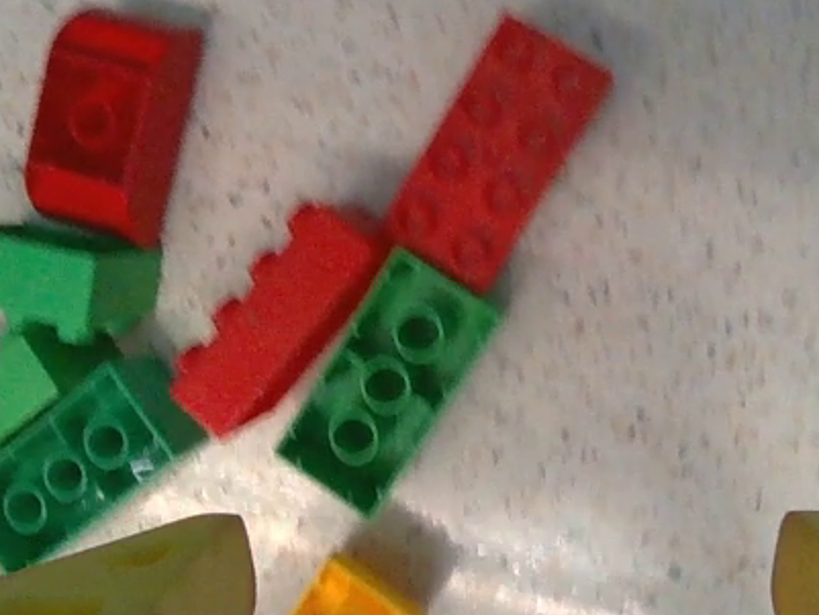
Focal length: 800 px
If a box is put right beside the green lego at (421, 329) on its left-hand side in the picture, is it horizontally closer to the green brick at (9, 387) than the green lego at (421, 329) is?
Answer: Yes
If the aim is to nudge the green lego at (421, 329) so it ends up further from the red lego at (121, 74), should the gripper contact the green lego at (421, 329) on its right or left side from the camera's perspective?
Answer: Left
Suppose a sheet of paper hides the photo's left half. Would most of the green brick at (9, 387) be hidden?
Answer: Yes
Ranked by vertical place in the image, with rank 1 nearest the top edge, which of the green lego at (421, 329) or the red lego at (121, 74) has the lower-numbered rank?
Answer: The red lego
